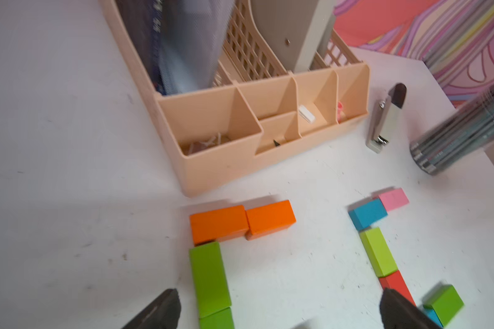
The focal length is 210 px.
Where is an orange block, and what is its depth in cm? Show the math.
Position in the image: (271, 218)
Endpoints: (249, 225), (293, 213)
Apparent span = √((293 - 249)² + (225 - 213)²) = 46 px
Actual span ≈ 5.6 cm
Distance from the camera = focal length · actual span / apparent span = 210 · 5.6 / 46 = 25.6 cm
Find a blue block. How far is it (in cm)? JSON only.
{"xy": [371, 211], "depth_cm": 31.5}
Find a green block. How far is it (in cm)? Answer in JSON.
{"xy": [213, 299], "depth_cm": 19.2}
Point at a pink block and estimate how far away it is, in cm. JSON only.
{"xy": [393, 198], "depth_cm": 34.2}
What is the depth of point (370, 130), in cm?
41.9
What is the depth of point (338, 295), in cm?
26.0
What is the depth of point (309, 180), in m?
0.321
